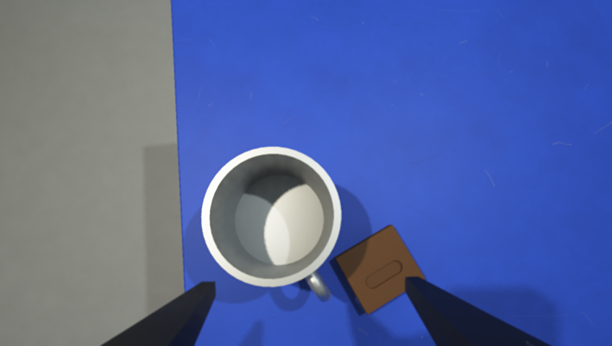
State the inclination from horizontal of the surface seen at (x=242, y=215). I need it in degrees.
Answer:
0 degrees
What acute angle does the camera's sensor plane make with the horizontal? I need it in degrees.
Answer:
11 degrees
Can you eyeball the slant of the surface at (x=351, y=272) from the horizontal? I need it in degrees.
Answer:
0 degrees
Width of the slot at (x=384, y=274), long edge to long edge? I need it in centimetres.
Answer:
1.2 centimeters
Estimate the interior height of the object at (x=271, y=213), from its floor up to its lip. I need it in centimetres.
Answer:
8.0 centimeters
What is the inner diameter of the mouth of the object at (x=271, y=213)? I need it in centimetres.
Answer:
8.8 centimeters
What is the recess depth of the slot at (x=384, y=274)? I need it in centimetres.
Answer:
0.3 centimeters
